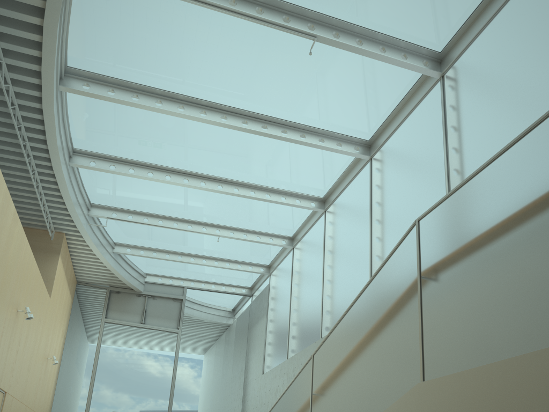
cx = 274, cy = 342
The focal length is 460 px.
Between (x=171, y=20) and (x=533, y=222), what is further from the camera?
(x=171, y=20)

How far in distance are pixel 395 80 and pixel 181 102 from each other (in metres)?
2.87

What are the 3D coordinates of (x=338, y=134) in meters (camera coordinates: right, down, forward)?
(0.97, -3.16, 6.92)

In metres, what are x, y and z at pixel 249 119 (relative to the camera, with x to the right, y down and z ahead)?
(-0.37, -3.22, 6.57)

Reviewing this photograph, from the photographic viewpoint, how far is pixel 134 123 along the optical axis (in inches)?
265

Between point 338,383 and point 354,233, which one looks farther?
point 354,233

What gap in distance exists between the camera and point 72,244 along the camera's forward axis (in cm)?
971

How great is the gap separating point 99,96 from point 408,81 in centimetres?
401

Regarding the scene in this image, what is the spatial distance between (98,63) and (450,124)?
435 centimetres

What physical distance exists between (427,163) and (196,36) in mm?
3116

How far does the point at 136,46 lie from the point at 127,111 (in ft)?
3.84

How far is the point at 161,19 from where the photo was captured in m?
5.09

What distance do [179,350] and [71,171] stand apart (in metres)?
5.72

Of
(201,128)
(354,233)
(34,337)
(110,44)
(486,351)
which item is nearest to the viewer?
(486,351)

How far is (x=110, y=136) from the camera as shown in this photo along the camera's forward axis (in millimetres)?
7020

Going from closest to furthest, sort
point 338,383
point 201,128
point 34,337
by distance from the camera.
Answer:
point 338,383, point 201,128, point 34,337

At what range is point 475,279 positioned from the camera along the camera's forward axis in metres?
2.20

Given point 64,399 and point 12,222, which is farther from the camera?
point 64,399

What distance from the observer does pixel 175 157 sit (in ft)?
24.7

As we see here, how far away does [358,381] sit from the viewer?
3162mm

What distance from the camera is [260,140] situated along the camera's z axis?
7.09 metres

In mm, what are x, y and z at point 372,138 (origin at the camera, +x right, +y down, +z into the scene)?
(1506, -3134, 7009)

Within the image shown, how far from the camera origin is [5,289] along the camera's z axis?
5.78 meters
